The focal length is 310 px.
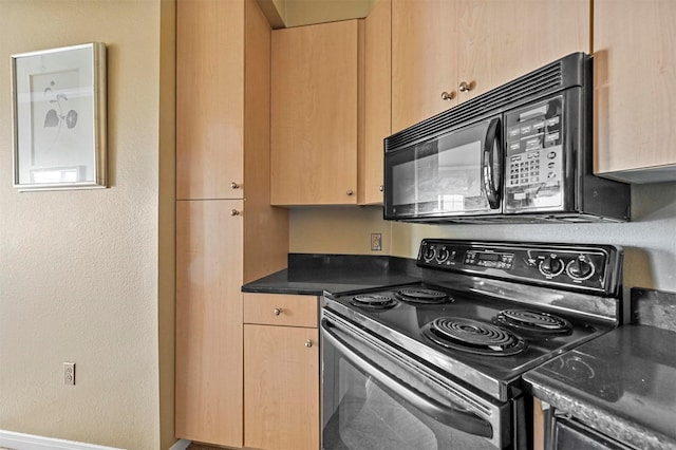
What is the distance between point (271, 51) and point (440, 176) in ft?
4.26

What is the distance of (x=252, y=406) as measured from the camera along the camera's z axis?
146 cm

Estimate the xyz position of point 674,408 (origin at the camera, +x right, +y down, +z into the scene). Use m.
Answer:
(0.51, 0.28, 0.47)

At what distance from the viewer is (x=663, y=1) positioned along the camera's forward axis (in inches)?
25.1

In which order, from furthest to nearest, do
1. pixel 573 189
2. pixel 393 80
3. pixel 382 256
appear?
pixel 382 256
pixel 393 80
pixel 573 189

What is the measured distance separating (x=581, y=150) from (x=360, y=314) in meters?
0.74

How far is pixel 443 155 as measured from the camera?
1.09 metres

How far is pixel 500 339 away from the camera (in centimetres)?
74

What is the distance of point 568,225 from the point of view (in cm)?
106

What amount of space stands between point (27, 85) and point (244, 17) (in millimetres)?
1199

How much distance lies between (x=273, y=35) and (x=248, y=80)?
44 centimetres

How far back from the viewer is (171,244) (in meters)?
1.52

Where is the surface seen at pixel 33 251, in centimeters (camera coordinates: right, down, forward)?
(-160, 14, 161)

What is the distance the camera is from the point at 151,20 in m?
1.49

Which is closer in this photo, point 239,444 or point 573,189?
point 573,189

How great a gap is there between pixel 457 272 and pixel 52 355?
2.07 metres

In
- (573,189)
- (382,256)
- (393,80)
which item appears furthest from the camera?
(382,256)

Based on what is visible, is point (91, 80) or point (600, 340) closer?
point (600, 340)

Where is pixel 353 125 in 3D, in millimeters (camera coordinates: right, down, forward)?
(82, -537, 1657)

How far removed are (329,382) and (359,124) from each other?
49.5 inches

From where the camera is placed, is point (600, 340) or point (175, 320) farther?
point (175, 320)

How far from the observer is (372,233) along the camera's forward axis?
1.95m

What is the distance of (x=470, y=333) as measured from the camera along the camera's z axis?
787 mm
